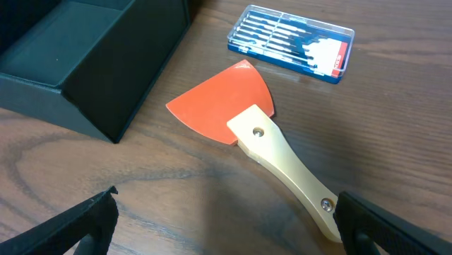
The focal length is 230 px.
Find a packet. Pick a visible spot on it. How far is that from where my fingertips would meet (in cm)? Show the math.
Where the fingertips would meet: at (223, 210), depth ≈ 9.5 cm
Packet: at (293, 43), depth ≈ 26.3 cm
Ahead = object depth − fingertip depth = 26.3 − 9.5 = 16.8 cm
Right of the fingertips ≈ 8.0 cm
Down from the fingertips ≈ -13.0 cm
Straight-line distance = √(ahead² + right² + down²) = √(16.8² + 8.0² + (-13.0)²) = 22.7 cm
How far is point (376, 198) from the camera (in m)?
0.180
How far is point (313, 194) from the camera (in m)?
0.169
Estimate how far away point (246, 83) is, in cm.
23.0
